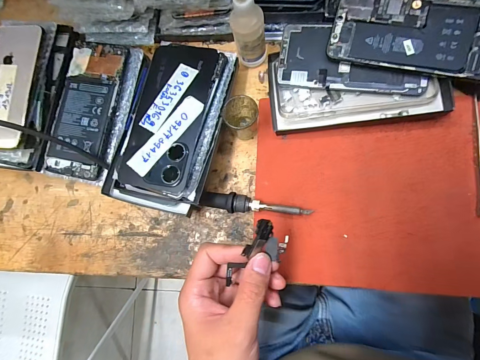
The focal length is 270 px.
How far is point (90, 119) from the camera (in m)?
0.316
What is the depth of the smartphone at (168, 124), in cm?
28.7
